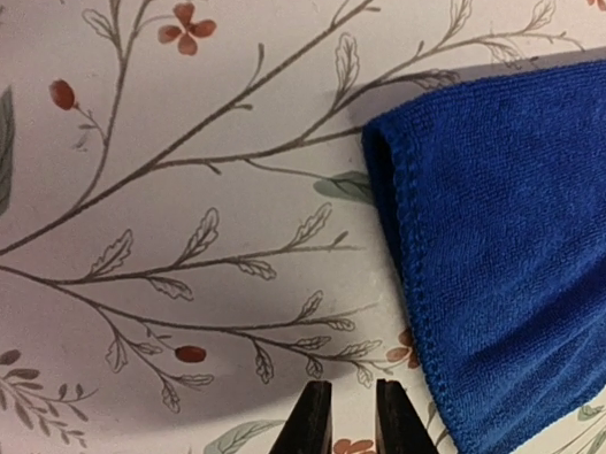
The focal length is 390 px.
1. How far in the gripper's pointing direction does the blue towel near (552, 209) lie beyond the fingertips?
1.3 in.
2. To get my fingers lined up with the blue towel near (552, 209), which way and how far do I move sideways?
2.3 in right.
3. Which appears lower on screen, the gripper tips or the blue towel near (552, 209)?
The gripper tips.
